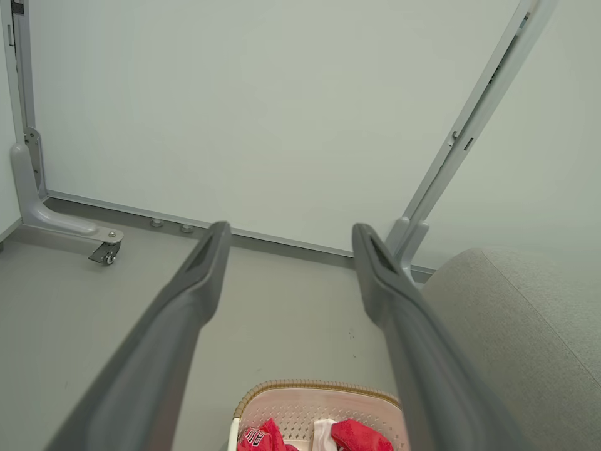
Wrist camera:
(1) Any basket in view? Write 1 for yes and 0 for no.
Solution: 1
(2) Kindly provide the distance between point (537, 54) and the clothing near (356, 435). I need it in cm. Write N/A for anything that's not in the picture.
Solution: 87.1 centimeters.
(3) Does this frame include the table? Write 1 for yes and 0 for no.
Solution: 0
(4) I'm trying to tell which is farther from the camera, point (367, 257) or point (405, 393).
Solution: Point (367, 257).
